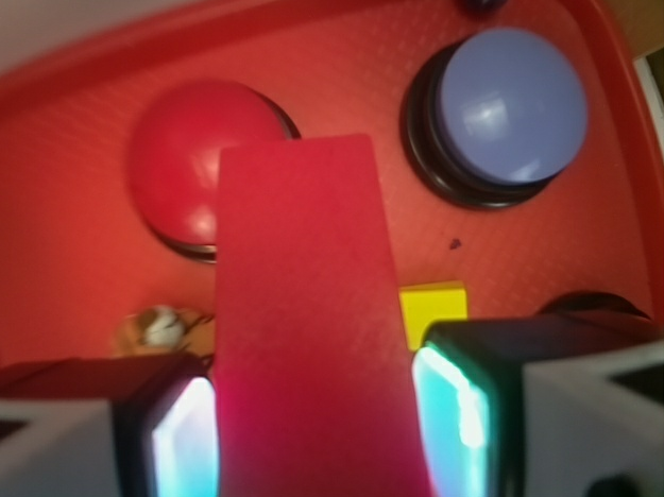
Operator: Say the depth of point (317,131). I need it in meters.
Robot: 0.182 metres
Operator: Distance of point (159,216) from the lens in meters?
Robot: 0.142 metres
Operator: Is the separation between point (650,247) and the camera under 0.1 metres?
Robot: no
Operator: Between point (411,105) and point (56,346), what's the distance in meters?
Robot: 0.229 metres
Operator: Can you estimate how far point (317,131) is from point (159,216) in meters?
Robot: 0.089 metres
Operator: For this image, determine the depth of point (56,346). I need it in meters.
Robot: 0.177 metres
Operator: What is the true 3D distance from point (650,247) to point (130,269) in meters?
Robot: 0.295 metres
Operator: How far does point (130,269) lie from the point of view of this shot in meters?
Robot: 0.178 metres
